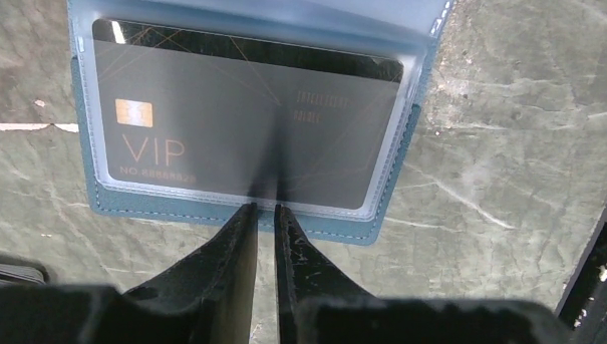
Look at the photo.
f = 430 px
how far away is the spot at (581,4) from the camera in this shot
[cm] A rough figure will do. Answer: Around 12 cm.
Depth difference? the spot at (499,294) vs. the spot at (147,289). [cm] A rough figure will do. Answer: The spot at (499,294) sits 11 cm further back.
Which is nearest the camera out of the spot at (570,270) and the spot at (381,100)? Answer: Pretty sure it's the spot at (381,100).
Please tell me the depth of the spot at (71,17) as seen from the camera. [cm] A rough figure will do. Answer: It's about 12 cm away.
Could you estimate how far the spot at (53,197) is from the camera? [cm] A rough figure will do. Answer: The depth is 16 cm.
